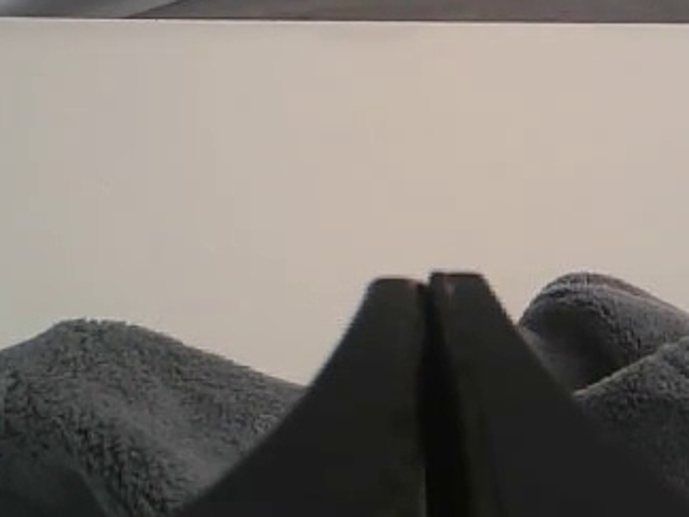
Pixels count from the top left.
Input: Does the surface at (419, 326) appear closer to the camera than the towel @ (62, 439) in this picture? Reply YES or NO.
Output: YES
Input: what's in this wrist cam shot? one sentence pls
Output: Dark gripper fingers in front of rumpled, fuzzy grey fabric, with a plain pale surface behind.
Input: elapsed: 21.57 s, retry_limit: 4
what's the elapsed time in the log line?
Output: The elapsed time is 21.57 s.
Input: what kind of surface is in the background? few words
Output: plain off-white surface
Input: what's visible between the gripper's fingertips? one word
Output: Nothing
